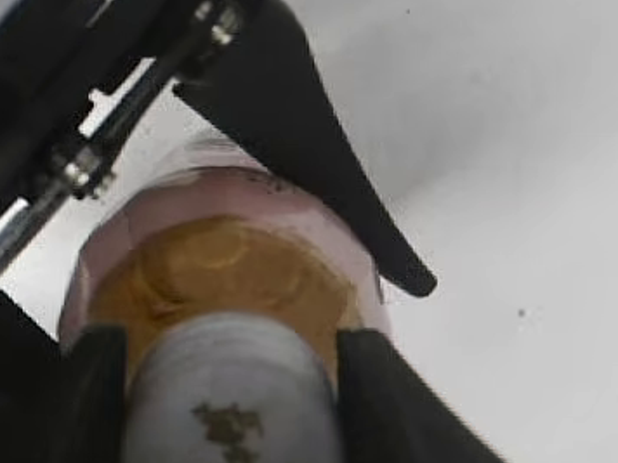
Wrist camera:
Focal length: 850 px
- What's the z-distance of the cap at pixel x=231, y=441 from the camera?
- 10.2cm.
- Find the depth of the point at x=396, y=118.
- 31.3cm.
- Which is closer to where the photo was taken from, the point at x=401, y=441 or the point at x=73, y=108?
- The point at x=401, y=441.
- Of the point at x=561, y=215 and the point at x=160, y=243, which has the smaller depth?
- The point at x=160, y=243.
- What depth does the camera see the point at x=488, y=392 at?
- 33.4cm.
